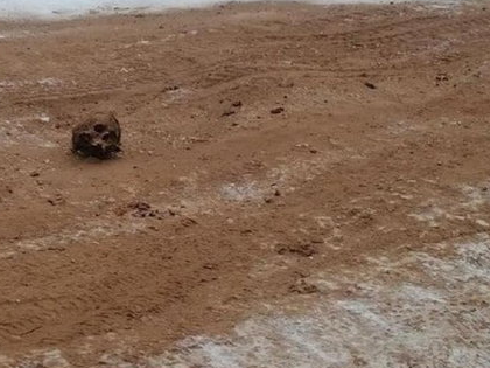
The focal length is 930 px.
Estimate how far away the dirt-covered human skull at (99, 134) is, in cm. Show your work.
Opposite edges: (70, 138), (122, 138)
True size: about 28.8 cm
Apparent size = 122 - 70 = 52 px
Distance from the camera = focal length * true size / apparent size = 930 * 28.8 / 52 = 515.1 cm
